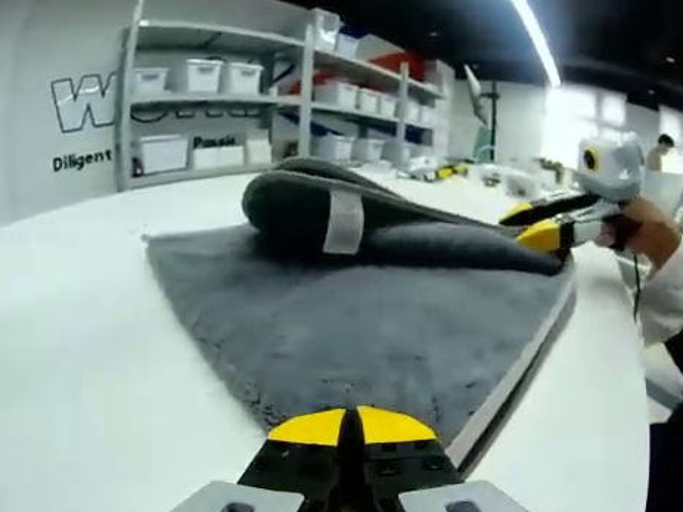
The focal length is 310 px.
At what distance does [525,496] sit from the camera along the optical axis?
81mm

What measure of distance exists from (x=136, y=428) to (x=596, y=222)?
0.413 metres

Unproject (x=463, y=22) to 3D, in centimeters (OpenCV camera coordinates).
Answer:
(169.1, -330.7, 326.5)

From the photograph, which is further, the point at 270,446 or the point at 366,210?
the point at 366,210

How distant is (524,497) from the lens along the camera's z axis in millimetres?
81

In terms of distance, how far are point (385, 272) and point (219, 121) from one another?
2.737 m

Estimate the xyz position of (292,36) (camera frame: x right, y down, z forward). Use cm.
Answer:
(-47.9, -215.3, 249.7)

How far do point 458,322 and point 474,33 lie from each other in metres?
5.159

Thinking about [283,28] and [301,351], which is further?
[283,28]

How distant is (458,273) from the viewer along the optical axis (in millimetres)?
265

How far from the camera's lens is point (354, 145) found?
10.876ft

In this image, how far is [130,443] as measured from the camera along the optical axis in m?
0.098

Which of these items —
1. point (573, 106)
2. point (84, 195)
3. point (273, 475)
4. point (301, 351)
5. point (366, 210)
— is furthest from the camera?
point (573, 106)

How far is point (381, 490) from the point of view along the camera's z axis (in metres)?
0.061

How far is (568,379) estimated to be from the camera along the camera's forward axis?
5.70 inches

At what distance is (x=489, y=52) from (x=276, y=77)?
3.834m

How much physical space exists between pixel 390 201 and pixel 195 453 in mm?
256

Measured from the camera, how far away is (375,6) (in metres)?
3.054

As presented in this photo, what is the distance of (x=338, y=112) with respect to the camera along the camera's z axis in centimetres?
311.4

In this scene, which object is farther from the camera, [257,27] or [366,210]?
[257,27]

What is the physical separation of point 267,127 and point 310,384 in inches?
120.32

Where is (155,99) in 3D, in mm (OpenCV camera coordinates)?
(-1199, -1026, 1589)

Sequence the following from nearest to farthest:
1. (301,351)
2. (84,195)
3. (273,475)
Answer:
(273,475)
(301,351)
(84,195)
